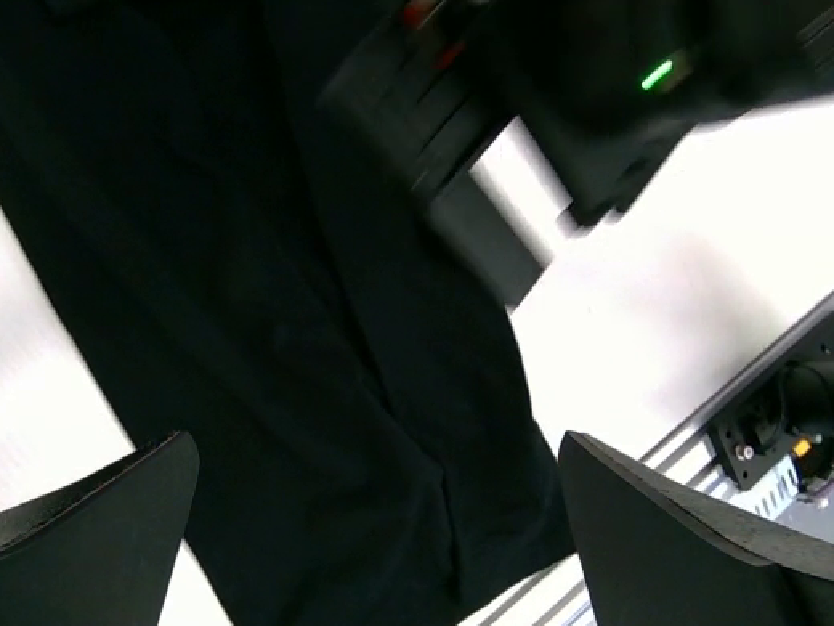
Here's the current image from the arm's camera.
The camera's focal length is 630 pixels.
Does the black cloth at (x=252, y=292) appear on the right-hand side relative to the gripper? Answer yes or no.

no

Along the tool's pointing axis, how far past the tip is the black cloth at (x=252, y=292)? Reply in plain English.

Along the tool axis, the black cloth at (x=252, y=292) sits beyond the tool tip by 17.7cm.

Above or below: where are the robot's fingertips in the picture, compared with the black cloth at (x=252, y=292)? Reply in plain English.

In the picture, the robot's fingertips are below the black cloth at (x=252, y=292).

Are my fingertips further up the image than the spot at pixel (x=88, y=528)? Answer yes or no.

Yes.

